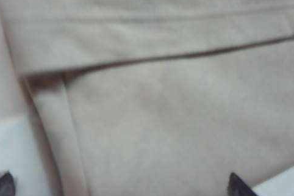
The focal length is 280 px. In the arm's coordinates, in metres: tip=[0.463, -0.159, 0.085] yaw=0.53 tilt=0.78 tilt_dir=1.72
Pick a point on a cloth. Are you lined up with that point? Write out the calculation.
Cloth: pixel (189, 108)
Where the gripper would land, going straight down: (95, 165)
Gap right in the picture ≈ 0.051 m
Gap up in the picture ≈ 0.030 m
Picture right, in the arm's axes = (cos(yaw), sin(yaw)) = (cos(0.53), sin(0.53)) = (0.863, 0.506)
Picture up, in the arm's axes = (-sin(yaw), cos(yaw)) = (-0.506, 0.863)
Move = gap right × picture right + gap up × picture up = 0.051 × (0.863, 0.506) + 0.030 × (-0.506, 0.863) = (0.029, 0.052) m
Target = tip + move = (0.463, -0.159) + (0.029, 0.052) = (0.492, -0.107) m
Distance to move = √(0.029² + 0.052²) = 0.060 m
Lined up (within 0.02 m)? 0.060 ≥ 0.02, so no
